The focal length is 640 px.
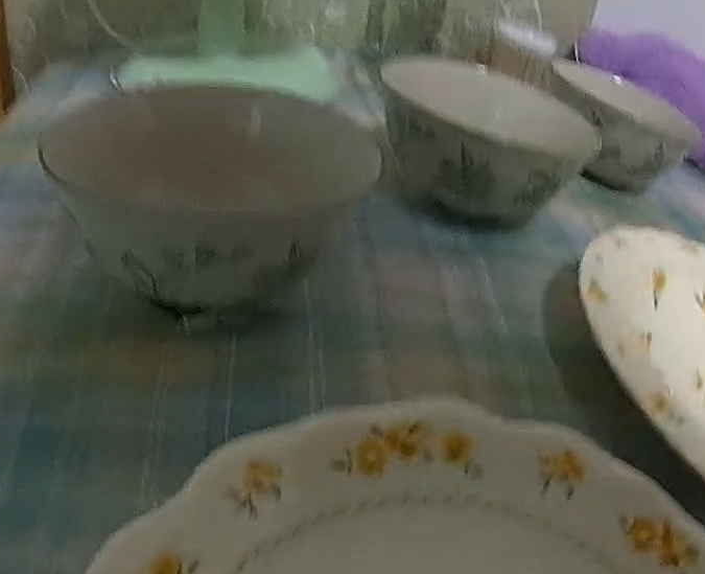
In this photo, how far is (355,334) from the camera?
0.266 meters

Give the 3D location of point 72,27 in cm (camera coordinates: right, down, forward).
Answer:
(-24.5, -26.6, 54.3)

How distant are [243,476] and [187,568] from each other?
2.9cm

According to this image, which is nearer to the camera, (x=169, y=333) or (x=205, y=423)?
(x=205, y=423)

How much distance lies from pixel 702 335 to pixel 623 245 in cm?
6.7

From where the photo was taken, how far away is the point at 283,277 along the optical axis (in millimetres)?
224

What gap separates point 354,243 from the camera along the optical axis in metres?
0.322

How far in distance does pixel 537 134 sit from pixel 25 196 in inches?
11.62

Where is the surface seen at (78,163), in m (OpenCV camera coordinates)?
(-0.099, -0.051, 0.227)

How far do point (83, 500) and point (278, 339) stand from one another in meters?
0.103

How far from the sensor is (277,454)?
168mm

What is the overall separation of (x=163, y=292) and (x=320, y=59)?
35.5cm

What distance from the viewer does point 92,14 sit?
0.540 m

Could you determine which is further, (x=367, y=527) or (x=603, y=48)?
(x=603, y=48)

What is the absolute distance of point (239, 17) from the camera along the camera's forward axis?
18.61 inches

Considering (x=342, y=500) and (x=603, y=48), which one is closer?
(x=342, y=500)

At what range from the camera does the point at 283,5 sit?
569 millimetres

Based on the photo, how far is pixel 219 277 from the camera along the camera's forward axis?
210 millimetres

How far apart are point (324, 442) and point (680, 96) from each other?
1.856 ft

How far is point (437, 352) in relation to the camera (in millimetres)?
267

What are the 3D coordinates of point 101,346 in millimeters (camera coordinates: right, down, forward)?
(-96, 21, 233)

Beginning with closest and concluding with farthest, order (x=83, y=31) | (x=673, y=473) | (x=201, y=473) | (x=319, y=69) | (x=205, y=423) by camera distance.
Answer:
(x=201, y=473)
(x=205, y=423)
(x=673, y=473)
(x=319, y=69)
(x=83, y=31)

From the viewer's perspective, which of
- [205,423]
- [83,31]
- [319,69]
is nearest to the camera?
[205,423]
